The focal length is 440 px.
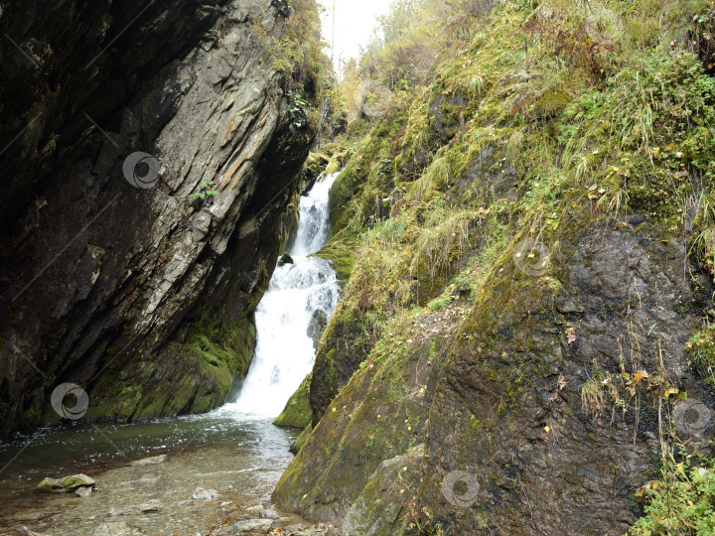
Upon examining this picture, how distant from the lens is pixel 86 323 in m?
9.91

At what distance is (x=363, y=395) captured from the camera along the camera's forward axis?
5110 millimetres

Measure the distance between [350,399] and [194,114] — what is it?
27.6 feet

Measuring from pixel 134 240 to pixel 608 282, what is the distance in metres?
10.0

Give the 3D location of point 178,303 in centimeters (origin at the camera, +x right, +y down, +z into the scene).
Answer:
(-463, 91, 1139)

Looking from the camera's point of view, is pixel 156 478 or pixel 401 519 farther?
pixel 156 478

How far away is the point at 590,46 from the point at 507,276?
3.05 meters

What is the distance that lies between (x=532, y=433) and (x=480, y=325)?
82cm

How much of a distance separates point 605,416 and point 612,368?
0.97 ft

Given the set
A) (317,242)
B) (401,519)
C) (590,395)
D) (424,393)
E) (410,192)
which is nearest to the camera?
(590,395)

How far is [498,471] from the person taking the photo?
115 inches

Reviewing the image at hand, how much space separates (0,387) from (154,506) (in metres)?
4.79

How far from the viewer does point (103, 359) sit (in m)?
10.7

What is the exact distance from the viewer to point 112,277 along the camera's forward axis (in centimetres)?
1000

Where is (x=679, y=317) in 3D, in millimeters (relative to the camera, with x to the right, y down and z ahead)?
(2012, 307, 2756)

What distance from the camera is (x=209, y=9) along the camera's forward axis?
10233 mm

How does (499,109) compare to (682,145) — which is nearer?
(682,145)

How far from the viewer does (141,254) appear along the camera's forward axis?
410 inches

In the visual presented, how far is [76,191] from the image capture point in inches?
373

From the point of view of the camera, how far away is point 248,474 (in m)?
6.68

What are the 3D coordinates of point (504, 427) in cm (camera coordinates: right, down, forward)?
(99, 107, 297)

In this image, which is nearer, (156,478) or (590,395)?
(590,395)

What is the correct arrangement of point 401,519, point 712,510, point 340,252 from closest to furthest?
point 712,510 < point 401,519 < point 340,252
